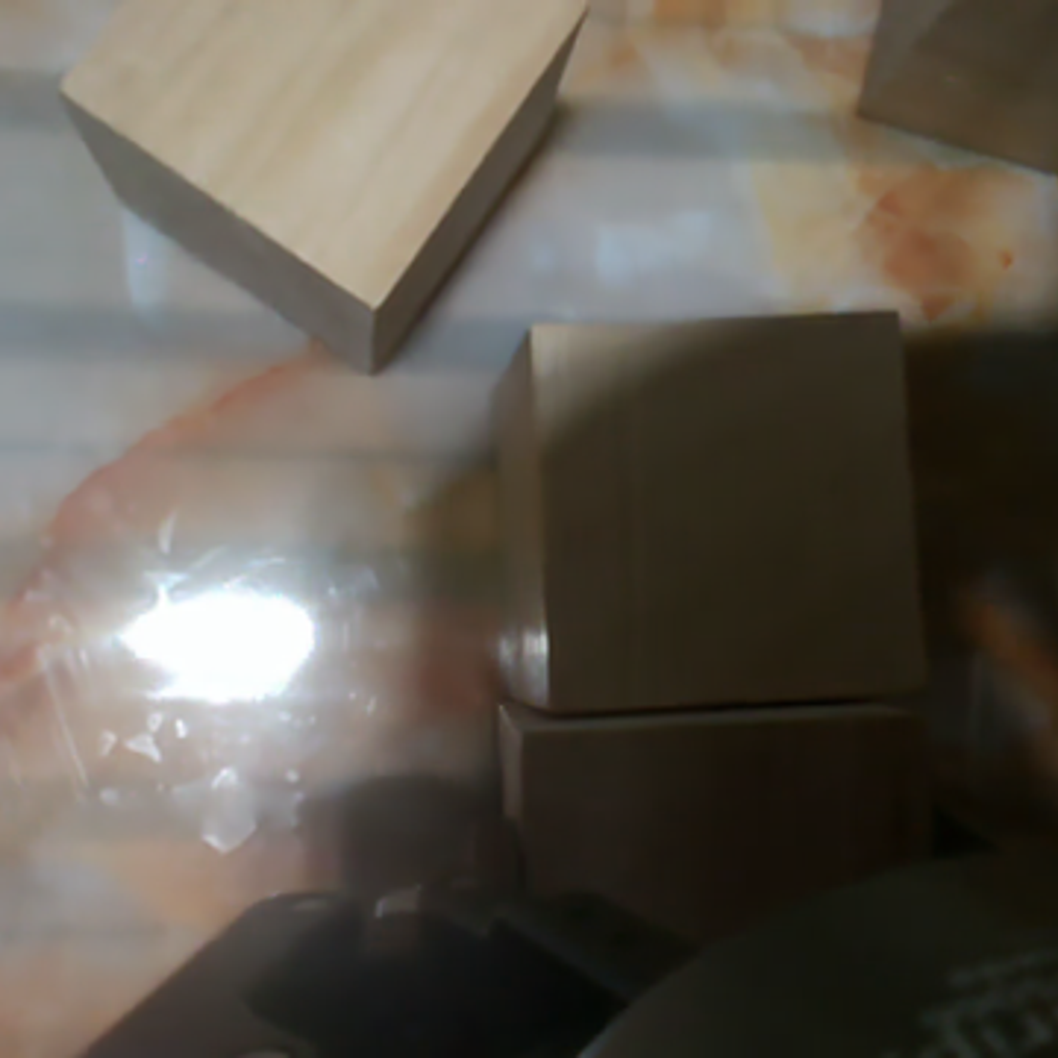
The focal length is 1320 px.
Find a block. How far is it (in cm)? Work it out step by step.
Pixel: (703, 439)
Edges: (698, 321), (714, 702)
Span in pixels = sqrt((714 - 698)**2 + (702 - 321)**2) = 381 px
Real span ~ 5.9 cm
Depth = focal length * real span / span in pixels = 1320 * 5.9 / 381 = 20.4 cm
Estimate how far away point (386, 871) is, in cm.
25.4
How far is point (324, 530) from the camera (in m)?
0.26
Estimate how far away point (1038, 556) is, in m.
0.27
